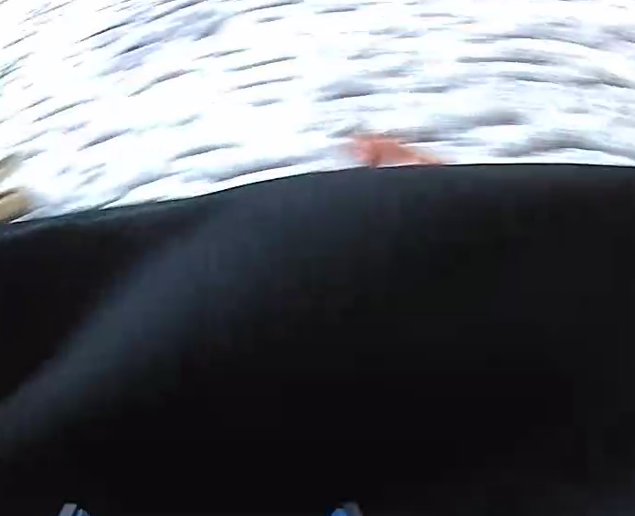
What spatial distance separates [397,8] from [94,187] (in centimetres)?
15.7

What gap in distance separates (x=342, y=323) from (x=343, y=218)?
0.026 m

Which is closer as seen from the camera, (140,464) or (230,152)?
(140,464)

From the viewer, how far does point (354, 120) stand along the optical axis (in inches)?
7.88

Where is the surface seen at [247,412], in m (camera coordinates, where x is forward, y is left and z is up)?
(0.127, 0.016, -0.036)

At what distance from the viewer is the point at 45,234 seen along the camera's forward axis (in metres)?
0.149

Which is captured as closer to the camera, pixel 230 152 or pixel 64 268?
pixel 64 268

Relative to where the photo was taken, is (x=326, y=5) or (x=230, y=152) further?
(x=326, y=5)

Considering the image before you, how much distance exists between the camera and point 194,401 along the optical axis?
0.418 ft

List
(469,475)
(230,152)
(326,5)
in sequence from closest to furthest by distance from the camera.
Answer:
(469,475) < (230,152) < (326,5)

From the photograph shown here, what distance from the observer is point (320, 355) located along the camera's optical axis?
0.421 ft

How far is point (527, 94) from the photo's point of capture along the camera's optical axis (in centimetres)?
19.7

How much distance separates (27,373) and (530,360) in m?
0.135

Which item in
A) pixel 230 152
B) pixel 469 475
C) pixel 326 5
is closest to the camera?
pixel 469 475

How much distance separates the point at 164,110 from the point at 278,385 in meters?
0.143

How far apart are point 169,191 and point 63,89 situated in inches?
4.37

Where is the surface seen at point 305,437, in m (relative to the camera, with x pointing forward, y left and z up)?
(0.126, 0.002, -0.042)

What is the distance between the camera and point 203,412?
0.417 feet

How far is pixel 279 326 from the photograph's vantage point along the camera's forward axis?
130 mm

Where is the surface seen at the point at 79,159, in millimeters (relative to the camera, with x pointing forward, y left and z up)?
(215, 95, 44)

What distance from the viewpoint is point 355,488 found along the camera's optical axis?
0.125 metres

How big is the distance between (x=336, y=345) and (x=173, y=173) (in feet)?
0.340

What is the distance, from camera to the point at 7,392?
0.140m
